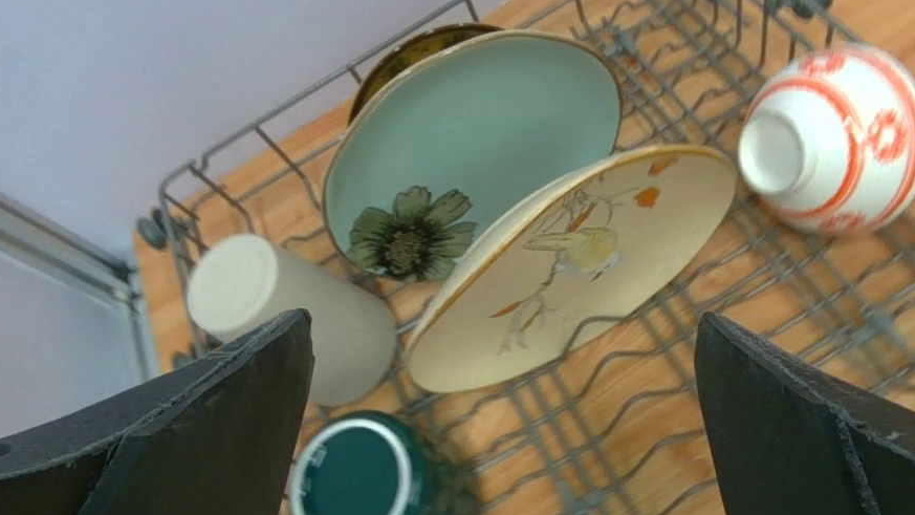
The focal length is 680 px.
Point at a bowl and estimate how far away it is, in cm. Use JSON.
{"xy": [850, 136], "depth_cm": 36.1}
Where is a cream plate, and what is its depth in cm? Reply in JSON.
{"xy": [597, 243], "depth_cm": 38.3}
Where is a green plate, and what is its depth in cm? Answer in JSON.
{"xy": [488, 125], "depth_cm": 41.0}
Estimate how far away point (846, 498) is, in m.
0.084
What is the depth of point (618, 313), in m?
0.447
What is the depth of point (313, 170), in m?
0.598
